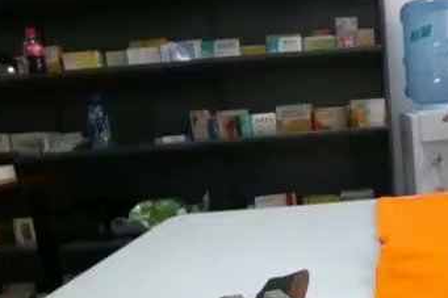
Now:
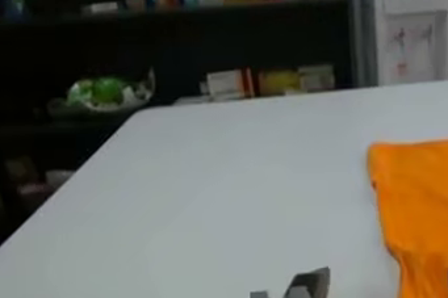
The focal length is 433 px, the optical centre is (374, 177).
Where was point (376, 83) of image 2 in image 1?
hidden
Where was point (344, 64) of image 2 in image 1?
[385, 189]
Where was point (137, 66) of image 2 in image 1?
[196, 192]
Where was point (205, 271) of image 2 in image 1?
out of view
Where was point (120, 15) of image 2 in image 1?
[186, 144]
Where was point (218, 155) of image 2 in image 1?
[231, 253]
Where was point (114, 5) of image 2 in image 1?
[182, 137]
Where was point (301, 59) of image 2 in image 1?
[344, 184]
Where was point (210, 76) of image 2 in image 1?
[258, 199]
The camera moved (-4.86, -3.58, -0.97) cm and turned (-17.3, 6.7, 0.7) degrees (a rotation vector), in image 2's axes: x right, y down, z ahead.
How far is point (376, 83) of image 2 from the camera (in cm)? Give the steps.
In image 1: hidden, so can't triangulate
Depth ≈ 167.0 cm
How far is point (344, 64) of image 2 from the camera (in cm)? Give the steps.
In image 1: (385, 189)
Lens distortion: small
Corrected for the turn = (385, 189) rotated by (17.3, -6.7, -0.7) degrees = (333, 55)
Shift in x = 333 - 344 = -11 px
Pixels from centre = 333 - 374 = -41 px
Depth = (focal length × move right - pixels from centre × move ahead) / shift = (433 × (-4.86) - (-41) × (-0.97)) / (-11) = (-2104.38 - 39.77) / (-11) = -2144.15 / (-11) = 194.9 cm
